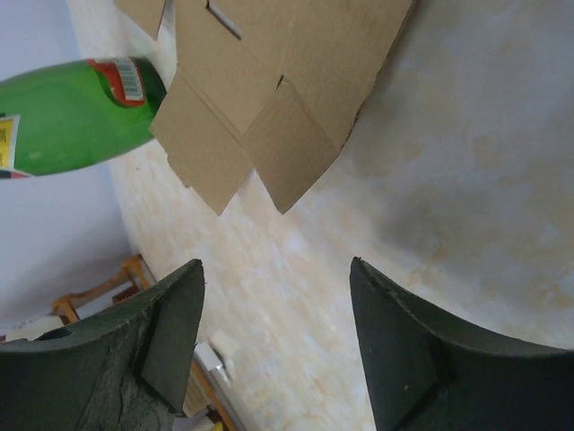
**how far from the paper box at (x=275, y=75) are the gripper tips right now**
about 3.3 in

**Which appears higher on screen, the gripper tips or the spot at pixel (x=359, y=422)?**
the gripper tips

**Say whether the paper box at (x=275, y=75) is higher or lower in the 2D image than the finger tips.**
higher

